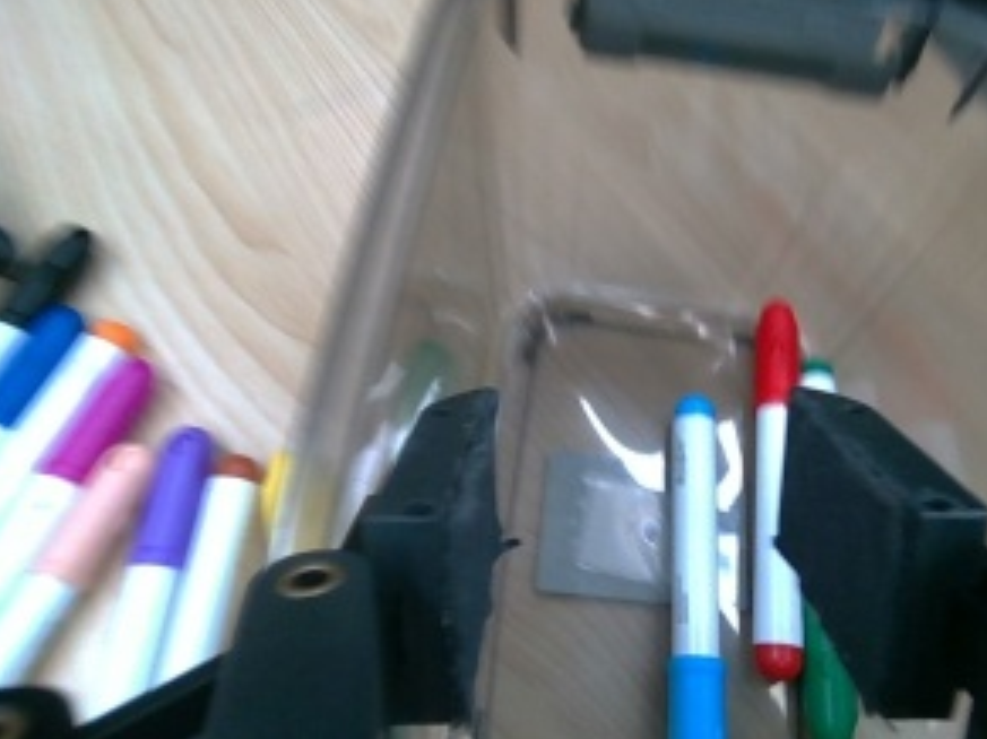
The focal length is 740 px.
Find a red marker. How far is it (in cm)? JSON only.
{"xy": [778, 605], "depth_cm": 22.9}
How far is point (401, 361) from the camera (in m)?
0.140
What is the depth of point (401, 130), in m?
0.159
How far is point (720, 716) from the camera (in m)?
0.214
